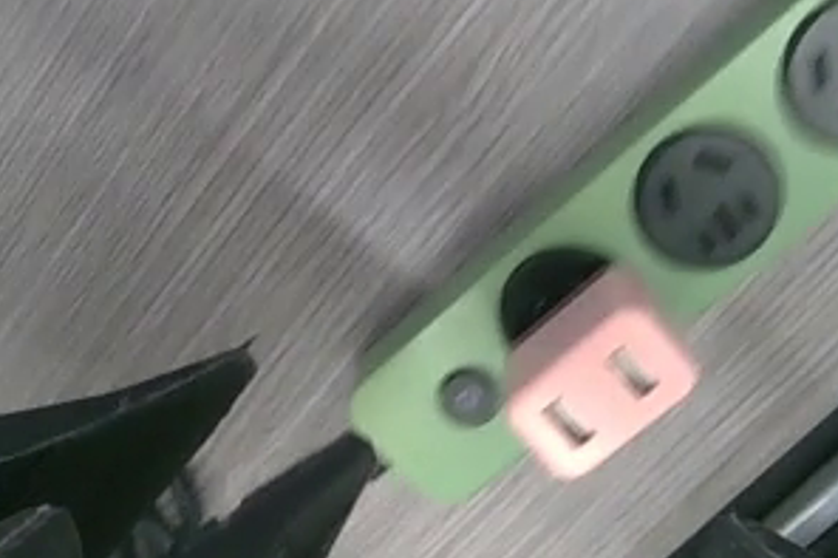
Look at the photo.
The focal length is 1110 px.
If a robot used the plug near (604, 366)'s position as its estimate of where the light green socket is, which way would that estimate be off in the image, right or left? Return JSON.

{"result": "right"}

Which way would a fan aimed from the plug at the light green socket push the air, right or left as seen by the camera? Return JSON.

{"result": "left"}

